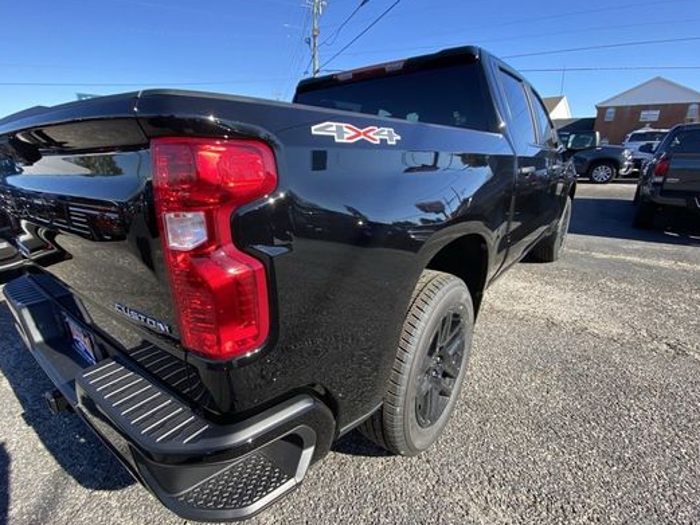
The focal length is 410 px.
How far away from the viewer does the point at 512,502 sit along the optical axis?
1.78 m

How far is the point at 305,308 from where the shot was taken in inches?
48.8

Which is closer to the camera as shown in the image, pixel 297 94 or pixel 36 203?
pixel 36 203

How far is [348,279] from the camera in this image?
136 cm

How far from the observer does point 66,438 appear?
2066 millimetres

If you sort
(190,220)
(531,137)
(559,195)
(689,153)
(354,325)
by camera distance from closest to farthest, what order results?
(190,220), (354,325), (531,137), (559,195), (689,153)

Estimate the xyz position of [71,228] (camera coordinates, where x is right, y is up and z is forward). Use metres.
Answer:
(-0.99, 0.12, 1.42)

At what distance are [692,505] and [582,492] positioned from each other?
43 cm

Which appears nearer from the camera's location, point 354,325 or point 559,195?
point 354,325

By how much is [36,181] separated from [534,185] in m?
3.00

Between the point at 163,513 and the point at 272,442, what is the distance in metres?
0.93

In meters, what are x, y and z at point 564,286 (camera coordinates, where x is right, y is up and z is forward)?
(2.32, -0.26, 4.56)

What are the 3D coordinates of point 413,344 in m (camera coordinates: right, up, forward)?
(0.27, -0.35, 1.77)

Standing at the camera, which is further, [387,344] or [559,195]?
[559,195]

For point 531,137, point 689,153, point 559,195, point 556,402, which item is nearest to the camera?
point 556,402

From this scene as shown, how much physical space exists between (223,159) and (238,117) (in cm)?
12

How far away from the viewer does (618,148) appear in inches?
600

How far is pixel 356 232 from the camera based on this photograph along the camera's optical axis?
1337 mm

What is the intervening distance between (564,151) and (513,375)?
2.90 metres

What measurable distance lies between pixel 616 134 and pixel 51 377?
201ft

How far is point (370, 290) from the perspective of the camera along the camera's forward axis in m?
1.45

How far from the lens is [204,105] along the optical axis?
1.00m

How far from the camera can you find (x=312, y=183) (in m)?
1.18
